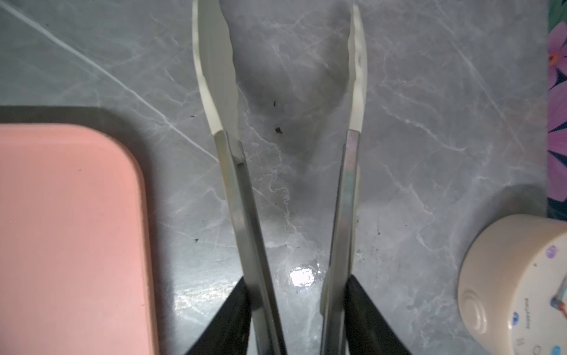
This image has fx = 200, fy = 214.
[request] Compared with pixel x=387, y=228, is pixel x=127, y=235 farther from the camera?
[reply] no
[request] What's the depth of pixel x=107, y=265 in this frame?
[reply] 0.127 metres
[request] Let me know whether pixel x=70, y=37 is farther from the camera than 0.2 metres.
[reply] no
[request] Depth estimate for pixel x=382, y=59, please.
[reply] 0.155 metres
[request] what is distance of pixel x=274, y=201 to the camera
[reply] 0.147 metres
